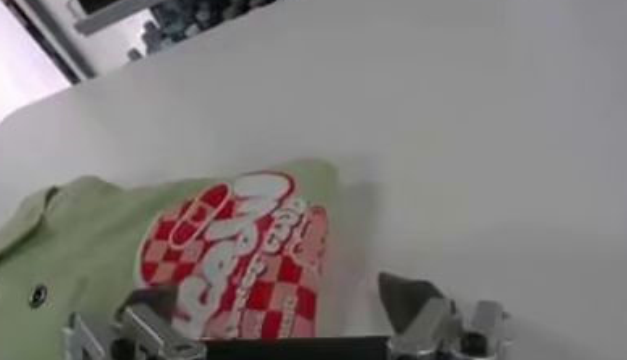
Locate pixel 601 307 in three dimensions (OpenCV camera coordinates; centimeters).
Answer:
(10.0, 4.4, 19.5)

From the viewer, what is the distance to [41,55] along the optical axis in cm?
215.1

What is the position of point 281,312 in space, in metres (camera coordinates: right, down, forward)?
(-0.014, 0.058, 0.237)

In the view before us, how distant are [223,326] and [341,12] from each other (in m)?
0.294

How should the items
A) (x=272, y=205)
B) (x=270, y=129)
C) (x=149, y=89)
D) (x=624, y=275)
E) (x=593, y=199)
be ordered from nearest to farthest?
(x=624, y=275), (x=593, y=199), (x=272, y=205), (x=270, y=129), (x=149, y=89)

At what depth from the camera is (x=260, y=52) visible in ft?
1.507

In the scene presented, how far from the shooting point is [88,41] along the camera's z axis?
2.051m

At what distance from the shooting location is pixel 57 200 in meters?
0.380

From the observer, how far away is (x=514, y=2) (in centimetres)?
34.4

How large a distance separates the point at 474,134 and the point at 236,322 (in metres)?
0.151

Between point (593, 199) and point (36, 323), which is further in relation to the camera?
point (36, 323)

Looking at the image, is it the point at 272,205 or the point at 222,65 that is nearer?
the point at 272,205

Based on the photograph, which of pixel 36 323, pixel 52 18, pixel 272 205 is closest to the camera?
pixel 272 205

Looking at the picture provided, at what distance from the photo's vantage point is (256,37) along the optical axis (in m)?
0.485

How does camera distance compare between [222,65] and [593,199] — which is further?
[222,65]

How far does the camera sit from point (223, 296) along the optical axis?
0.241 meters

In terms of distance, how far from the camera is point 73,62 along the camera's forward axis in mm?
2132

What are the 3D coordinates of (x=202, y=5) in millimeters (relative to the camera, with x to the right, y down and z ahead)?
(-268, -419, 1264)

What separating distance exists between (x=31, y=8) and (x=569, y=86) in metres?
2.167

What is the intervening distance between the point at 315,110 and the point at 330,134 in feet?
0.109

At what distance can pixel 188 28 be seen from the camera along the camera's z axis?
1.238 metres

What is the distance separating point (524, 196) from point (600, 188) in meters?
0.029

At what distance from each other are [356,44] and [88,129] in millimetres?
293
